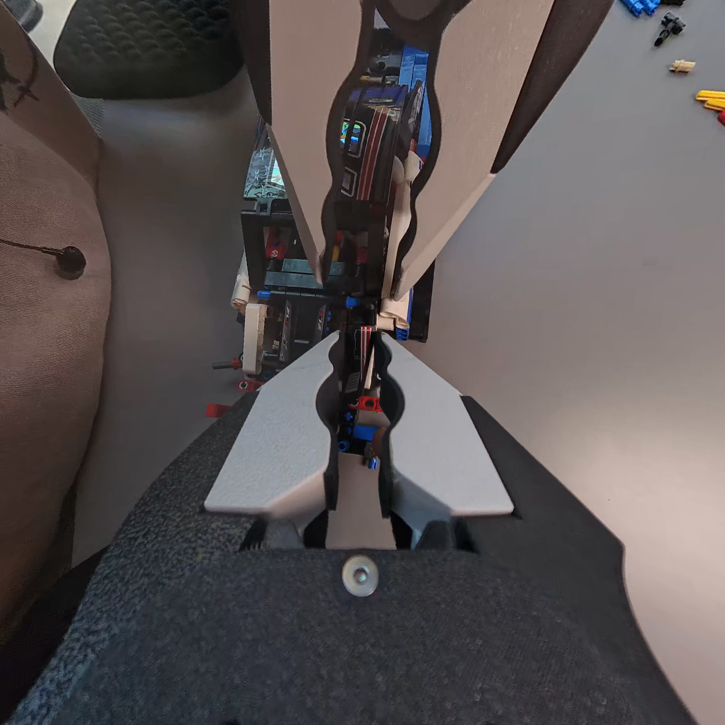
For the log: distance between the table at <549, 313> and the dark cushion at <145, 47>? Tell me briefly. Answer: About 39 centimetres.
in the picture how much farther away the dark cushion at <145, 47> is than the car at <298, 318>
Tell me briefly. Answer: By about 10 centimetres.
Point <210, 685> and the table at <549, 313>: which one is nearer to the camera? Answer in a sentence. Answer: Point <210, 685> is closest.
